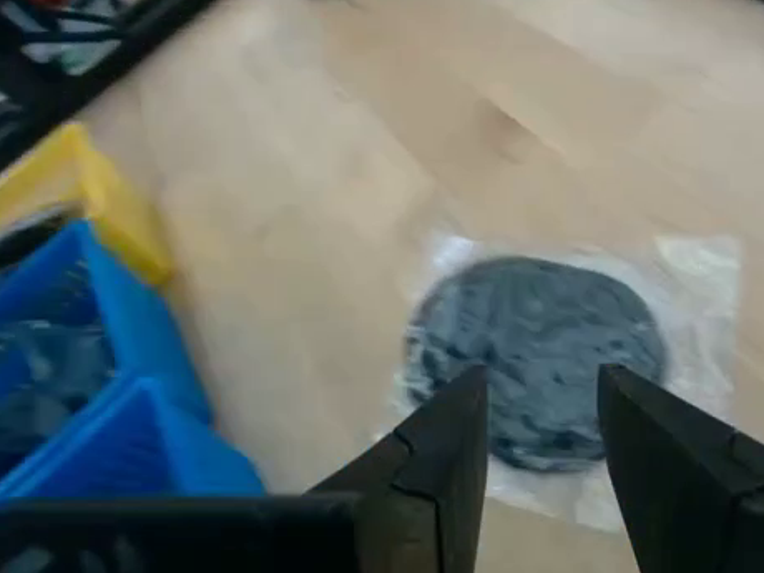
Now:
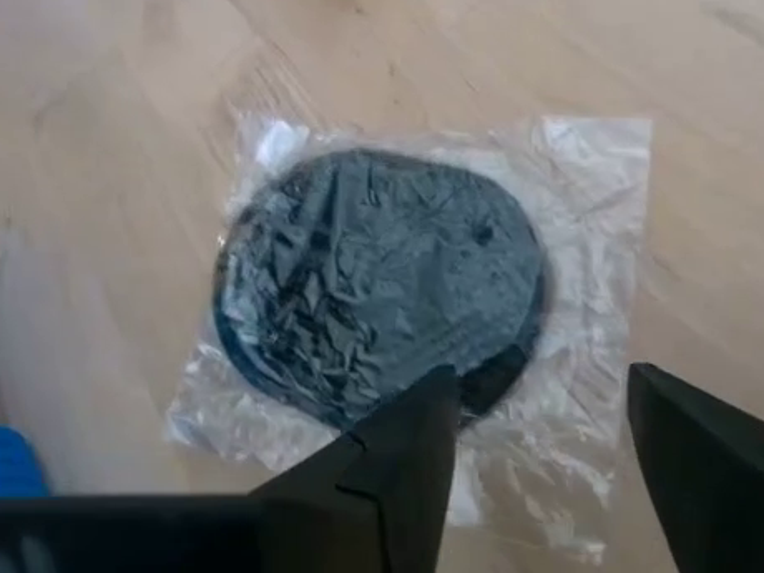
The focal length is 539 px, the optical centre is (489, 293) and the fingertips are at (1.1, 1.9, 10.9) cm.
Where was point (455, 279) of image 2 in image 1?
[596, 352]
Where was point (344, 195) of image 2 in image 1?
[509, 289]
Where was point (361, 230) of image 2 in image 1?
[523, 314]
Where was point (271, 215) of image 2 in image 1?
[452, 302]
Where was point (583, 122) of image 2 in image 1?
[688, 241]
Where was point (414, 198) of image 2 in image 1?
[563, 293]
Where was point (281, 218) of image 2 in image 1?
[459, 305]
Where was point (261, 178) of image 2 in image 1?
[442, 276]
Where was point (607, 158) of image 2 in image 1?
[707, 267]
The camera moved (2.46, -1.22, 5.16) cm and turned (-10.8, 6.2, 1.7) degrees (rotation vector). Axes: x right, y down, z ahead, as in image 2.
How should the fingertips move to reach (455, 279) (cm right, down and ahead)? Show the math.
Same point in image 1: (596, 352)
Lens distortion: small
With the camera's turn undone = (596, 352) rotated by (10.8, -6.2, -1.7) degrees = (536, 248)
Parallax in x = 536 - 455 = 81 px
Pixels from centre = 536 - 489 = 47 px
Depth = (focal length * move right - pixels from centre * move ahead) / parallax = (539 * 2.46 - 47 * 5.16) / 81 = (1325.94 - 242.52) / 81 = 1083.42 / 81 = 13.4 cm
Right of the camera = (x - centre x) * depth / focal length = (455 - 489) * 13.4 / 539 = -0.8 cm
Down from the camera = (y - centre y) * depth / focal length = (279 - 293) * 13.4 / 539 = -0.3 cm
Offset = (right, down, depth) - fingertips = (-0.8, -0.3, 13.4) - (1.1, 1.9, 10.9) = (-1.9, -2.2, 2.5) cm
Between the fingers? no
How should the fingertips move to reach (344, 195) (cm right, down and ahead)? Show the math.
Same point in image 1: (509, 289)
Lens distortion: small
With the camera's turn undone = (509, 289) rotated by (10.8, -6.2, -1.7) degrees = (449, 186)
Parallax in x = 449 - 344 = 105 px
Pixels from centre = 449 - 489 = -40 px
Depth = (focal length * move right - pixels from centre * move ahead) / parallax = (539 * 2.46 - (-40) * 5.16) / 105 = (1325.94 - (-206.4)) / 105 = 1532.34 / 105 = 14.6 cm
Right of the camera = (x - centre x) * depth / focal length = (344 - 489) * 14.6 / 539 = -3.9 cm
Down from the camera = (y - centre y) * depth / focal length = (195 - 293) * 14.6 / 539 = -2.7 cm
Offset = (right, down, depth) - fingertips = (-3.9, -2.7, 14.6) - (1.1, 1.9, 10.9) = (-5.0, -4.6, 3.7) cm
Between the fingers? no
